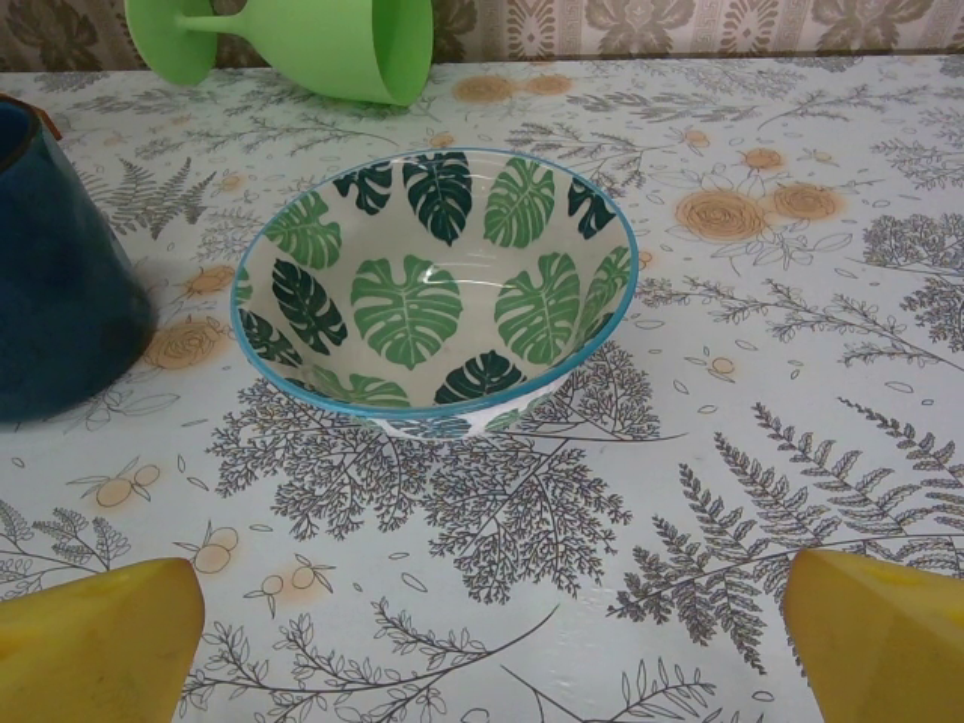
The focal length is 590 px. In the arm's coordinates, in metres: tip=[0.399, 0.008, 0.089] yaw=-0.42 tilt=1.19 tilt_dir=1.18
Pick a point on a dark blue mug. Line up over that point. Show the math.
Dark blue mug: at (76, 308)
Spot straight below the gripper: (511, 702)
Gap right in the picture ~ -0.146 m
Gap up in the picture ~ 0.116 m
Picture right, in the arm's axes = (cos(yaw), sin(yaw)) = (cos(-0.42), sin(-0.42)) = (0.913, -0.408)
Picture up, in the arm's axes = (-sin(yaw), cos(yaw)) = (0.408, 0.913)
Move = gap right * picture right + gap up * picture up = -0.146 * (0.913, -0.408) + 0.116 * (0.408, 0.913) = (-0.086, 0.165) m
Goal = tip + move = (0.399, 0.008) + (-0.086, 0.165) = (0.313, 0.173) m
Distance to move = sqrt((-0.086)**2 + 0.165**2) = 0.186 m
Lined up before moving (within 0.02 m)? 0.186 >= 0.02, so no
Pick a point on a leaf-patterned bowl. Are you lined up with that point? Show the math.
Leaf-patterned bowl: at (430, 292)
Spot straight below the gripper: (511, 702)
Gap right in the picture ~ -0.026 m
Gap up in the picture ~ 0.139 m
Picture right, in the arm's axes = (cos(yaw), sin(yaw)) = (cos(-0.42), sin(-0.42)) = (0.913, -0.408)
Picture up, in the arm's axes = (-sin(yaw), cos(yaw)) = (0.408, 0.913)
Move = gap right * picture right + gap up * picture up = -0.026 * (0.913, -0.408) + 0.139 * (0.408, 0.913) = (0.033, 0.138) m
Goal = tip + move = (0.399, 0.008) + (0.033, 0.138) = (0.432, 0.146) m
Distance to move = sqrt(0.033**2 + 0.138**2) = 0.142 m
Lined up (within 0.02 m)? 0.142 >= 0.02, so no
